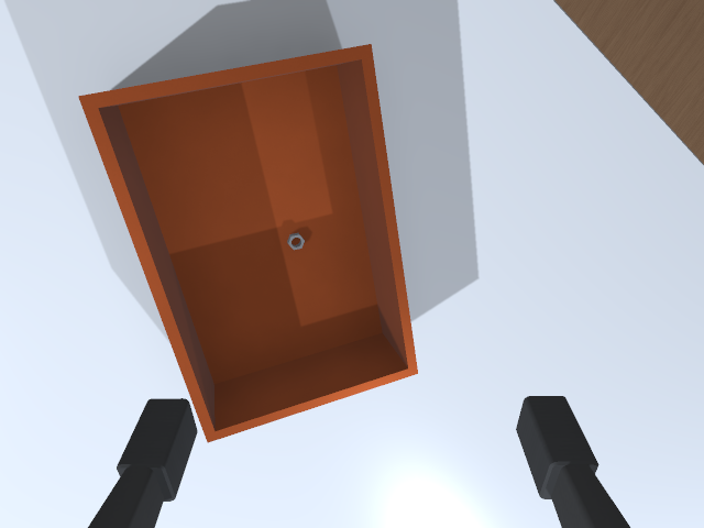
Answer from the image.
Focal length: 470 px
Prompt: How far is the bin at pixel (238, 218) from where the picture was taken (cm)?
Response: 30.1 centimeters.

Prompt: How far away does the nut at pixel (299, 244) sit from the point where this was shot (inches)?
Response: 12.4 inches.

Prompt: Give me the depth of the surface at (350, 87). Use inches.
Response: 10.7 inches.

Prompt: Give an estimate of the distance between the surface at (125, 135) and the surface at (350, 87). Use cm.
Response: 12.8 centimeters.

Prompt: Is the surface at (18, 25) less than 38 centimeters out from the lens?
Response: Yes.

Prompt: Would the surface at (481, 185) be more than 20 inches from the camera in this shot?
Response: No.

